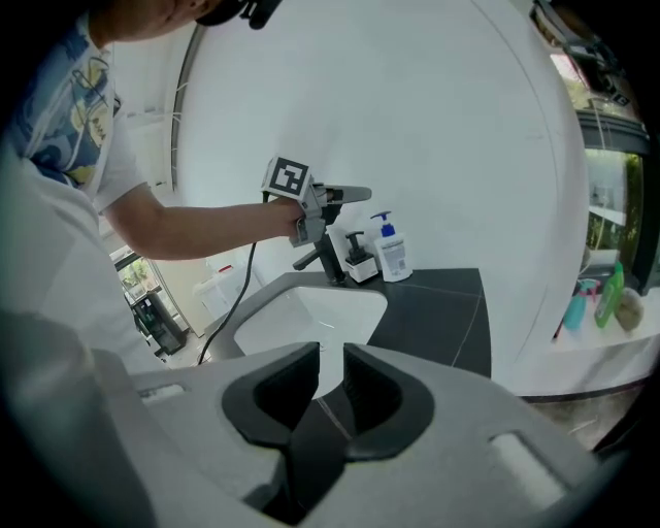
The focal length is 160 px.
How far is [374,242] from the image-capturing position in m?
0.365

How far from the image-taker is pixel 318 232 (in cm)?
29.5

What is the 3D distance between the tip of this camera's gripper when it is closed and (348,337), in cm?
38.6

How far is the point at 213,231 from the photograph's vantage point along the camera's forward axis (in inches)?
8.16

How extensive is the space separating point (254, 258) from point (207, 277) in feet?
7.416

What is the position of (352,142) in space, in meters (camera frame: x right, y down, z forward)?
(0.055, -0.313, 0.342)

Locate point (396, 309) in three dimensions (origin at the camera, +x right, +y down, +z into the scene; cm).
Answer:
(13.0, 9.1, 28.8)

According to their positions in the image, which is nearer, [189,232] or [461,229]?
[189,232]

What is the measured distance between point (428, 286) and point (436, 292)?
31 millimetres

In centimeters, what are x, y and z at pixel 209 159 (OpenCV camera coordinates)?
(-86.6, -74.8, 82.2)

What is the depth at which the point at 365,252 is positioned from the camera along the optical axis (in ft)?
1.407

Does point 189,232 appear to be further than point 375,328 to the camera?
No

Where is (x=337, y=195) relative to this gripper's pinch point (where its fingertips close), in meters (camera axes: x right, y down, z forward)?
(0.020, -0.178, 0.164)

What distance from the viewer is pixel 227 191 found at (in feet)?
2.729

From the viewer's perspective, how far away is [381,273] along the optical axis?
43.9cm

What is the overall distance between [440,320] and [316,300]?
1.338 feet

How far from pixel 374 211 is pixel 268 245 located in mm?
607

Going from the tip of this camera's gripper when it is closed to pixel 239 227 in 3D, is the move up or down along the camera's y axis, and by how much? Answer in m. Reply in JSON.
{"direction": "up", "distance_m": 0.112}

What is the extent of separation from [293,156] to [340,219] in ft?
0.895

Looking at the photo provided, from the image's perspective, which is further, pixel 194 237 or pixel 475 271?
pixel 475 271

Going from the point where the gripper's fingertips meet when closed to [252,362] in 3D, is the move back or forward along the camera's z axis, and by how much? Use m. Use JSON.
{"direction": "back", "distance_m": 0.038}

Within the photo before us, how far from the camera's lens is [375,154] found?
1.068 ft

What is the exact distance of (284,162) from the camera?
22.0 cm

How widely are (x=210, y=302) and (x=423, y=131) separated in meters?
1.867

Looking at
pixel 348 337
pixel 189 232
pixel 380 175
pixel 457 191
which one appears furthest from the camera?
pixel 348 337

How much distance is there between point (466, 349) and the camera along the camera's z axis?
15.4cm

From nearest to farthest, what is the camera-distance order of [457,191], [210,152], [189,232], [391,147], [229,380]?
1. [229,380]
2. [189,232]
3. [457,191]
4. [391,147]
5. [210,152]
